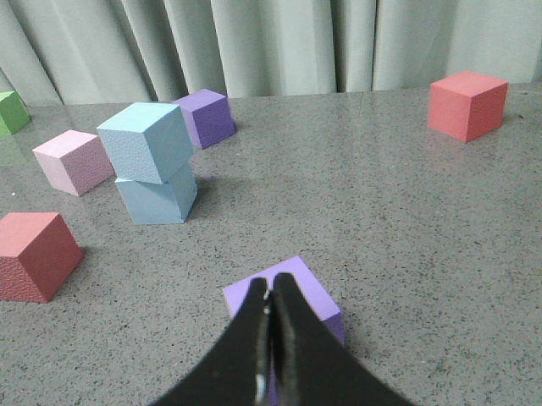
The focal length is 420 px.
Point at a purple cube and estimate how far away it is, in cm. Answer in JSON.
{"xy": [206, 110], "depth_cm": 58.0}
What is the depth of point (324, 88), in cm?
69.8
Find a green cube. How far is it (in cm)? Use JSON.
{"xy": [13, 116], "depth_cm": 76.5}
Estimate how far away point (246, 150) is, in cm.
58.0
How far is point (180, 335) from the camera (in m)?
0.339
